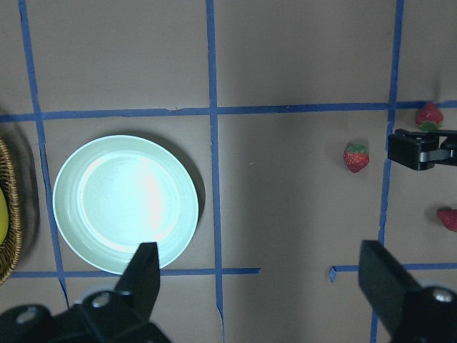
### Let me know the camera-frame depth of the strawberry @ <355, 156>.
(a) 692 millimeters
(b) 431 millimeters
(b) 431 millimeters

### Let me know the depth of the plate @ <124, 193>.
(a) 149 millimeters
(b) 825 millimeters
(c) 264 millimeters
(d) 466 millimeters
(d) 466 millimeters

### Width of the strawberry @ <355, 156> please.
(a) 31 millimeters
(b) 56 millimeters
(a) 31 millimeters

